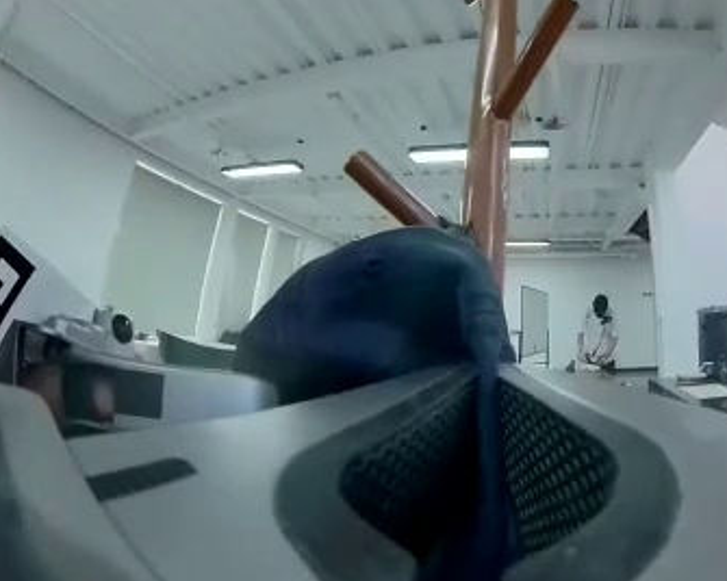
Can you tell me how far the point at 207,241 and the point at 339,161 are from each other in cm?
284.1

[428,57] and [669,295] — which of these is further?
[669,295]

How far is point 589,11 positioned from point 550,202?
286.9 cm

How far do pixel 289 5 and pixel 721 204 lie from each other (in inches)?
163.23

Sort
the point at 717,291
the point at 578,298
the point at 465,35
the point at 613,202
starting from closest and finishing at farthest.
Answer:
the point at 465,35 < the point at 717,291 < the point at 613,202 < the point at 578,298

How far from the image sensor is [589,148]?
238.6cm

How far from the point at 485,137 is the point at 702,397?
1972 mm

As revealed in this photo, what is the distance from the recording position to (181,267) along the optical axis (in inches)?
206.70

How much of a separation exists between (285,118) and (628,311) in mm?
5258

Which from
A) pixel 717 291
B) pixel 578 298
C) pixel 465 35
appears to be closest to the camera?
pixel 465 35

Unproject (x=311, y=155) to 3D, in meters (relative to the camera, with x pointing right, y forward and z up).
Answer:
(-0.678, 3.805, 1.553)

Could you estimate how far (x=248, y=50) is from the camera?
7.043ft

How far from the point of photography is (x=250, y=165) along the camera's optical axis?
12.133 feet

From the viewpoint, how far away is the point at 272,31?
6.242ft

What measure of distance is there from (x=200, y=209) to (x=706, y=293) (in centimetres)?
668.9

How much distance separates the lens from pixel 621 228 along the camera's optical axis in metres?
3.538

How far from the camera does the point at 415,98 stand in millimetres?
2328

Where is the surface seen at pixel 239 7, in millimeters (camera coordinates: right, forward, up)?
(-957, 1720, 1713)

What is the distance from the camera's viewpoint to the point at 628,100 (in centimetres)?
159.8

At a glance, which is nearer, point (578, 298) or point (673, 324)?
point (673, 324)

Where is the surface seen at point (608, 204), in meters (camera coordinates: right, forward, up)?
(3.140, 3.351, 1.031)

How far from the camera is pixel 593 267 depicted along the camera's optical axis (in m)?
4.189

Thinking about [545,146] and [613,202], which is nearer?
[545,146]
